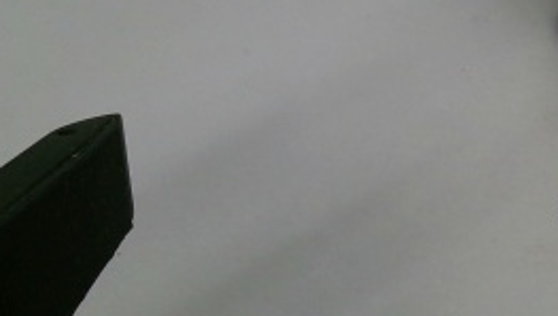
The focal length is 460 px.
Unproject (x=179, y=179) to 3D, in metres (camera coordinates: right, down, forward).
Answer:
(-0.045, 0.009, 0.213)

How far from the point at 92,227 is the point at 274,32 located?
0.614 feet

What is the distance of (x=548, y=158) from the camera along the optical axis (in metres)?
0.224

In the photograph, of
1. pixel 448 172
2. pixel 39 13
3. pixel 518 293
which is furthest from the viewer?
pixel 39 13

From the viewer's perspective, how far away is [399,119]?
0.754 feet

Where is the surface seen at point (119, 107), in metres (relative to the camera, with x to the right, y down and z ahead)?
(-0.076, -0.025, 0.227)

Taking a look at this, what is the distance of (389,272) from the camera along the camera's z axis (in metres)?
0.199

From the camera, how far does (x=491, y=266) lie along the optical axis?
20.1cm

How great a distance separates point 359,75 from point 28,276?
198 mm

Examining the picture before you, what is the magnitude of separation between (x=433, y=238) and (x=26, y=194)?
0.176m

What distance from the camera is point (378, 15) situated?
25.7 cm

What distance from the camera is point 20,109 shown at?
225 millimetres

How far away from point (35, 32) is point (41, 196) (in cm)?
20.8

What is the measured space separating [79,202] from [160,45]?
0.179m

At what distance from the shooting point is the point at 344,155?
0.724 ft

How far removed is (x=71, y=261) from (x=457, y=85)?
21.4 cm

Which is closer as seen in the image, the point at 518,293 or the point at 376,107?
the point at 518,293

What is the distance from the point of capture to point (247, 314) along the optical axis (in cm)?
19.1

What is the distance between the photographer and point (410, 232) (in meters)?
0.207

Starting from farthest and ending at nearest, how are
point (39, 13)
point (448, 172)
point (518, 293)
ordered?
point (39, 13) → point (448, 172) → point (518, 293)

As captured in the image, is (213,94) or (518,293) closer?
(518,293)

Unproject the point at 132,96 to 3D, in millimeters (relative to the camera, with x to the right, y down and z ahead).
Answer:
(-71, -31, 230)

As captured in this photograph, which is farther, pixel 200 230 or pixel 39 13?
pixel 39 13
